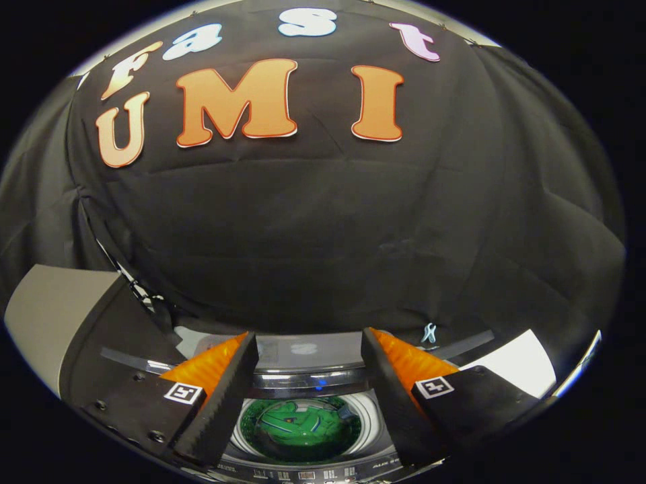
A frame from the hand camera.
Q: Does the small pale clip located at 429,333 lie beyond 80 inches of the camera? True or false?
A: false
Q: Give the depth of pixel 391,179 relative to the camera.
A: Depth: 27.5 inches.
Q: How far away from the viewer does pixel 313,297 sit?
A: Somewhere near 36.6 inches.
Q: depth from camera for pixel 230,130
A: The depth is 20.5 inches.
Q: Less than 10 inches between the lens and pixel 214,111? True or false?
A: false
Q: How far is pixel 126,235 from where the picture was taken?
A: Pixel 126,235 sits about 27.3 inches away.
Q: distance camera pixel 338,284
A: Depth: 35.7 inches.
